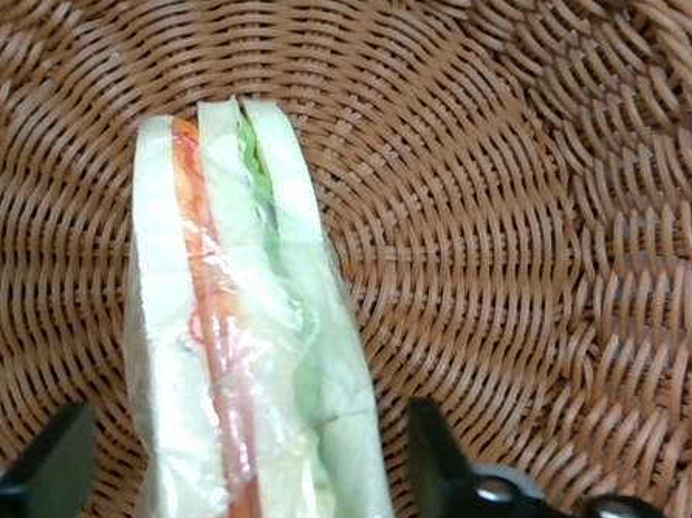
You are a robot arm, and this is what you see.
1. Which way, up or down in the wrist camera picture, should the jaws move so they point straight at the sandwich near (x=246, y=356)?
up
